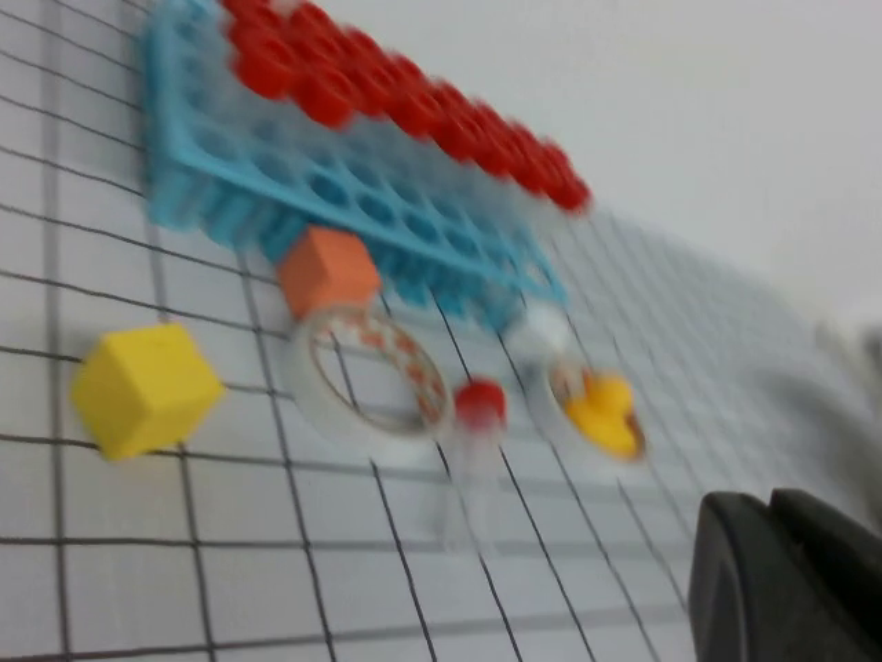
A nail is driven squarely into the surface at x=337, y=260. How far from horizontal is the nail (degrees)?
82°
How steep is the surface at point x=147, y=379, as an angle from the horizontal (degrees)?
3°
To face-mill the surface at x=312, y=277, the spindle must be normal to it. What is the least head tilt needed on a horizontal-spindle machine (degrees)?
1°
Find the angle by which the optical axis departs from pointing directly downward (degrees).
61°
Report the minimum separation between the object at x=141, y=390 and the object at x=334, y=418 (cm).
7 cm
